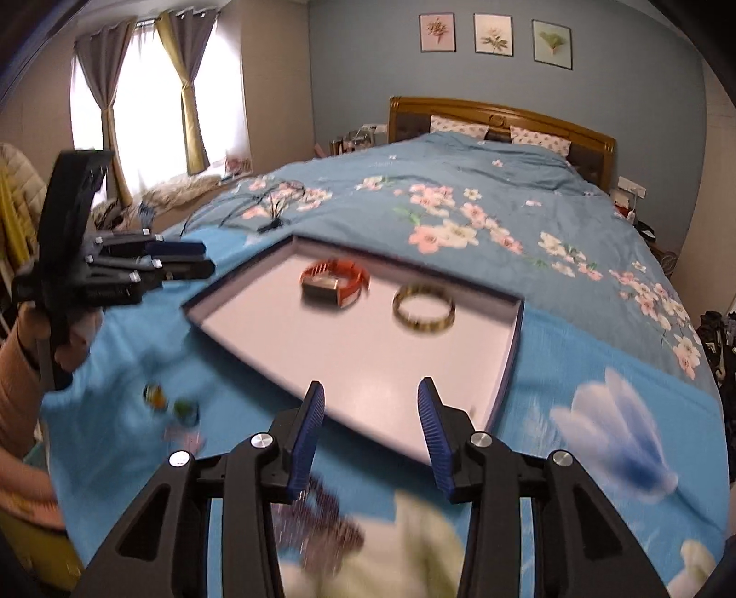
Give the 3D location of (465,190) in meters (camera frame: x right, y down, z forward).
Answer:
(0.303, -0.406, 0.797)

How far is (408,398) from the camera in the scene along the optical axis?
0.206 meters

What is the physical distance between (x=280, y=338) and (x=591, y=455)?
0.290 meters

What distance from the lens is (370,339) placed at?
25.2 centimetres

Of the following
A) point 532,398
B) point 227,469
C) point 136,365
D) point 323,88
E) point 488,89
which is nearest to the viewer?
point 227,469

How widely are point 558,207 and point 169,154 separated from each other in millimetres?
2812

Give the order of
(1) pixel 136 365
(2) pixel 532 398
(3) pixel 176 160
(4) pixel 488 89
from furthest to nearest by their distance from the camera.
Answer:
1. (3) pixel 176 160
2. (4) pixel 488 89
3. (1) pixel 136 365
4. (2) pixel 532 398

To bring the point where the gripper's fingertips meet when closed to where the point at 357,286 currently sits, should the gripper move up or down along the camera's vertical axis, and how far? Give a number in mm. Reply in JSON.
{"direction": "up", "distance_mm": 69}

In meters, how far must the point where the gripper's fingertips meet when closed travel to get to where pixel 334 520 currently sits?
0.087

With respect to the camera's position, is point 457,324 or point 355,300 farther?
point 355,300

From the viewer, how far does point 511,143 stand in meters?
1.475

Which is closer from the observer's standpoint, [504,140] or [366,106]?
[504,140]

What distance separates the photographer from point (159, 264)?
159 millimetres

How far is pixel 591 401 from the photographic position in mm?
183

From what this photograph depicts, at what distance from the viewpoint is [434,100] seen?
66.27 inches

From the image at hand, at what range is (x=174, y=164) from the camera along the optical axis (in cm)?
178.5

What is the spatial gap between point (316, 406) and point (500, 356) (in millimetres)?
188

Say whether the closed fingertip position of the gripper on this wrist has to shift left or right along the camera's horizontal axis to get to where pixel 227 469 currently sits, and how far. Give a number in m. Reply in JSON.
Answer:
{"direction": "left", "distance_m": 0.040}

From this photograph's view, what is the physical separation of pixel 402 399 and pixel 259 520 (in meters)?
0.166

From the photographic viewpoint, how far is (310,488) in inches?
6.08

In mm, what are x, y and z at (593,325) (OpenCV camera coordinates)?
(376, 12, 367)

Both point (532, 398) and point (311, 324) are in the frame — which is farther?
point (311, 324)

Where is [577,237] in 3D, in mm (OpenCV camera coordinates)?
(645, -253, 677)

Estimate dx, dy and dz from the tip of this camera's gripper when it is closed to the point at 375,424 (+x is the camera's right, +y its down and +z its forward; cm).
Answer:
(0.3, 3.8, 6.1)

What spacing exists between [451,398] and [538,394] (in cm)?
7.7

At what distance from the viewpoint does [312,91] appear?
2.164m

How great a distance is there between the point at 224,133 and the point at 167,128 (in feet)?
1.930
